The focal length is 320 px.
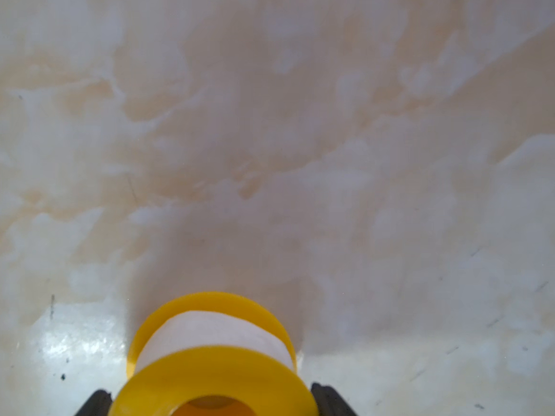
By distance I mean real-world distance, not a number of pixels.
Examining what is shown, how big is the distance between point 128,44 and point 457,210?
0.106 metres

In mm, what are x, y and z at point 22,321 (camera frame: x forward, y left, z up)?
(88, 82, -34)

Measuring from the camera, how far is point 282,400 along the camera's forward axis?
0.083 m

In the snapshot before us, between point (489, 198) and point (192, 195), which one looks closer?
point (192, 195)

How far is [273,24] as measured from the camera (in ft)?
0.290

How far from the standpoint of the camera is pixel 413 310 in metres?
0.116

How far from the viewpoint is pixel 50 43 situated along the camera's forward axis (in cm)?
7.6

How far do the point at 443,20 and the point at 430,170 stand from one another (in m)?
0.037

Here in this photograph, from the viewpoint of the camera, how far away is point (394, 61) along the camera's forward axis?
9.7 cm

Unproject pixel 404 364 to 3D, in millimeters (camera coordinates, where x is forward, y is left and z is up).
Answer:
(120, -42, -51)

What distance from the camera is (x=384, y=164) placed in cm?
10.3

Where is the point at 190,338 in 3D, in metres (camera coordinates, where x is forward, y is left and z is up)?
(0.079, 0.023, -0.032)

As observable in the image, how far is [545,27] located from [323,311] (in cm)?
9.4

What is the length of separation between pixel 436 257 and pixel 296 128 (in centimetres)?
6.0

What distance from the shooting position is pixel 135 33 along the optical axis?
0.081 m

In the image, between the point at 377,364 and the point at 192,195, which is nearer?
the point at 192,195

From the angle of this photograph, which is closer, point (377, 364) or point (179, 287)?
point (179, 287)

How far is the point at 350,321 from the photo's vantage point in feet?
0.368

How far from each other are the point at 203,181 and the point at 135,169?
20 millimetres

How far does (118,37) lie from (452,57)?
90 mm

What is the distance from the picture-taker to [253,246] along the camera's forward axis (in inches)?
3.92
